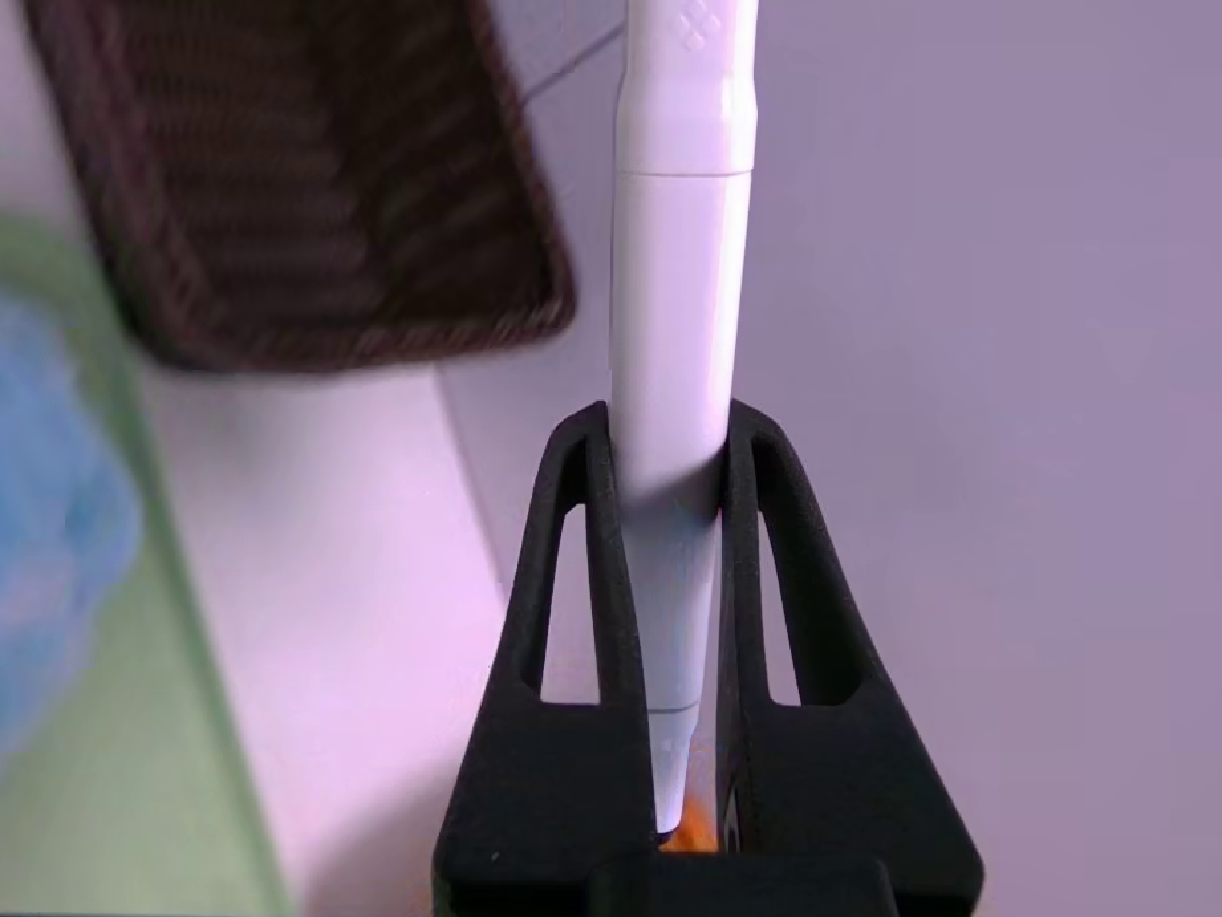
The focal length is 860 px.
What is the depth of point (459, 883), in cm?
6.4
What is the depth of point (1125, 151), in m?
0.269
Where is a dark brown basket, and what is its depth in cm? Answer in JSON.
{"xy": [324, 224], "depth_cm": 41.6}
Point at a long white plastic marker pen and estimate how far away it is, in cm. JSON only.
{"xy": [689, 98], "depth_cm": 9.3}
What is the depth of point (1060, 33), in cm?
27.3
